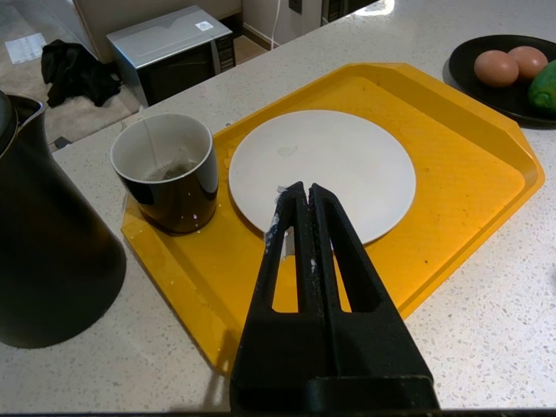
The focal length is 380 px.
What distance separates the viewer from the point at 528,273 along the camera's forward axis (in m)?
0.363

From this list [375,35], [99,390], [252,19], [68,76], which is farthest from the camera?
[252,19]

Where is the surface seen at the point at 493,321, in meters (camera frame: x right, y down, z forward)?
(0.193, 0.101, 0.335)

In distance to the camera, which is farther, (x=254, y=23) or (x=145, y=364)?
(x=254, y=23)

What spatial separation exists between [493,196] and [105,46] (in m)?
1.860

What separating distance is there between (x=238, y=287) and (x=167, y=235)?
0.092 m

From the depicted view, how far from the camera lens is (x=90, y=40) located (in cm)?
171.4

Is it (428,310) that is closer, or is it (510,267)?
(428,310)

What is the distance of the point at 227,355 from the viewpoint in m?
0.293

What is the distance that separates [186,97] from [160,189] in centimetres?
25.7

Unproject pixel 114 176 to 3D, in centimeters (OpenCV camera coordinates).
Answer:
(-19.4, -3.8, 44.6)

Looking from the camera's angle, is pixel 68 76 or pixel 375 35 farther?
pixel 68 76

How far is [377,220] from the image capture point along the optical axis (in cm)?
38.3

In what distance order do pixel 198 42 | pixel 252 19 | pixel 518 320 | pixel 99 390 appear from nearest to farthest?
pixel 99 390 → pixel 518 320 → pixel 198 42 → pixel 252 19

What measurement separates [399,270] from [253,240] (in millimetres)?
146

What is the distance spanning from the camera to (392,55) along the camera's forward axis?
1.924ft

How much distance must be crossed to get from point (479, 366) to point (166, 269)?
0.920ft

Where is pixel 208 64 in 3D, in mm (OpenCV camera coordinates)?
(-325, -678, 1770)

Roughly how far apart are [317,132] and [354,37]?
0.254 meters

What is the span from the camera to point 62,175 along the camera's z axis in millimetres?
288

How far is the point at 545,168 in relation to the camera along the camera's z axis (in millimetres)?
444

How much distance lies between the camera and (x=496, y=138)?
0.449m

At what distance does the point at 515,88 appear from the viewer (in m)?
0.515
